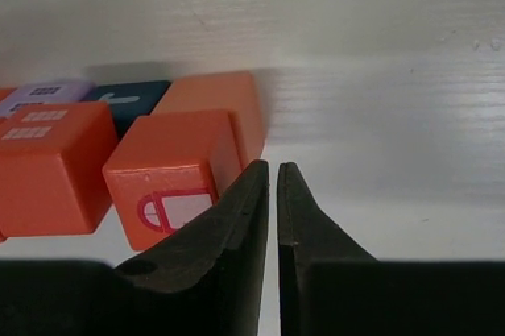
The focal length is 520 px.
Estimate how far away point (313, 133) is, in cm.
19.3
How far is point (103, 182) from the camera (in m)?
0.152
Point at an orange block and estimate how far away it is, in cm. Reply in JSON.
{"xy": [38, 162], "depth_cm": 13.7}
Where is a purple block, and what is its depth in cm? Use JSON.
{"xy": [59, 91], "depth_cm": 18.4}
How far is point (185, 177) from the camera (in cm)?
13.3
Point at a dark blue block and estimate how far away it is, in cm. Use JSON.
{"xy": [132, 100], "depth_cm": 17.3}
